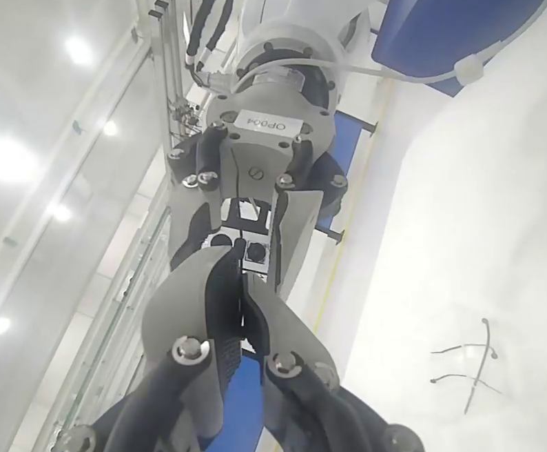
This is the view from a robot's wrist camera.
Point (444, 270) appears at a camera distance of 452 mm.
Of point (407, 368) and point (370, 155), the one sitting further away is point (370, 155).
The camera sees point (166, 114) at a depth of 5737 mm.
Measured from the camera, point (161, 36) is 4891 mm away.
